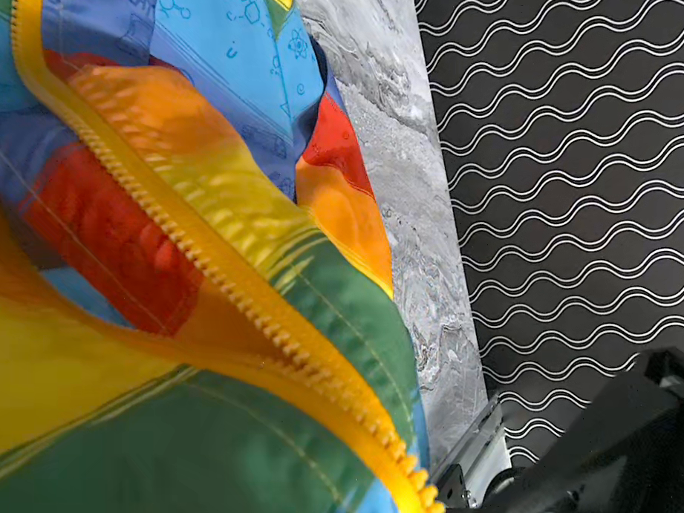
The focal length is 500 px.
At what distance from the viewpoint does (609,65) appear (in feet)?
1.915

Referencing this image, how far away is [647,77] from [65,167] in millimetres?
621

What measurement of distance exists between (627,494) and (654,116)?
560 millimetres

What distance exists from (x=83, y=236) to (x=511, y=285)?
61.0 centimetres

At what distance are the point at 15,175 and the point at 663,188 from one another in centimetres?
62.2

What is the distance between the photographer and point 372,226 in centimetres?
34.8

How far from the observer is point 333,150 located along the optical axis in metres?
0.351

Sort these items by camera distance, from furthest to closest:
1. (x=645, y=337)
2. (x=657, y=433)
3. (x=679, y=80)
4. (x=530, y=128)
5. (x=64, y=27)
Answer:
(x=530, y=128) > (x=645, y=337) > (x=679, y=80) > (x=64, y=27) > (x=657, y=433)

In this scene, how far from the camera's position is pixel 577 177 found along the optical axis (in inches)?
24.17

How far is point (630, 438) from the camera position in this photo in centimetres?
12.4

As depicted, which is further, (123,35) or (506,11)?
(506,11)

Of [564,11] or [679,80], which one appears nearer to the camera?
[679,80]

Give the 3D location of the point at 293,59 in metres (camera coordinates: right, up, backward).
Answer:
(-0.026, 0.111, -0.324)

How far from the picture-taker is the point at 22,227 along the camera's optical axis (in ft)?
0.535

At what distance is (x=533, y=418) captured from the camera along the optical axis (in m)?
0.671

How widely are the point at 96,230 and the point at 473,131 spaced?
619mm

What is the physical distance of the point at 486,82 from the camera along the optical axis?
2.217ft

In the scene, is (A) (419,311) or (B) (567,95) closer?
(A) (419,311)

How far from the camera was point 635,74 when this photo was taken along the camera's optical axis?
0.567 m

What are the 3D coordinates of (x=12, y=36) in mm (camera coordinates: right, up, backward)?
(-111, 70, -203)

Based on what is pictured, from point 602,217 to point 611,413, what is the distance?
54.2cm

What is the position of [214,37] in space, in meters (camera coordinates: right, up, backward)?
(-0.059, 0.099, -0.269)

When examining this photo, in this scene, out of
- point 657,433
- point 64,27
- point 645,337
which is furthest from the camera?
point 645,337
